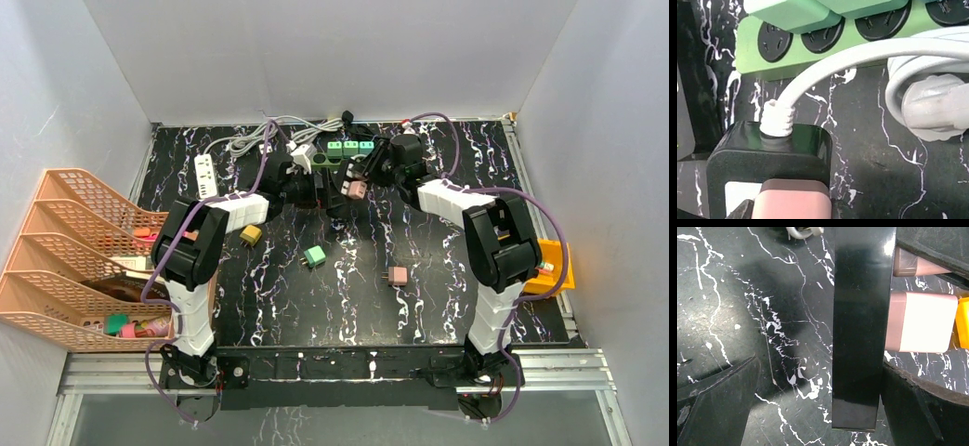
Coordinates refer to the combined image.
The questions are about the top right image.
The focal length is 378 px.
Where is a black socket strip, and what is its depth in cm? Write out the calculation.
Pixel: (767, 155)
Edges: (707, 179), (830, 137)
Size in pixels = sqrt((830 - 707)^2 + (179 - 137)^2) = 130 px
Actual size: about 5.4 cm
Depth = focal length * actual size / size in pixels = 378 * 5.4 / 130 = 15.7 cm
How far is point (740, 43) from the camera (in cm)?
30.0
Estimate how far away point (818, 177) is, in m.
0.15
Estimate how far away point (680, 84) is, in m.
0.35
